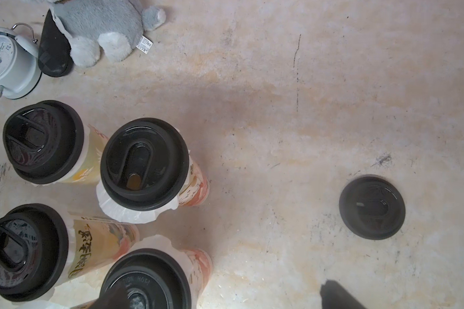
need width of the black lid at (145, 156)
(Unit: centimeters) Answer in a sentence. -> I'd put it at 8.3 cm.
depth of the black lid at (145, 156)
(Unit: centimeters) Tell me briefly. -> Around 21.8 cm.
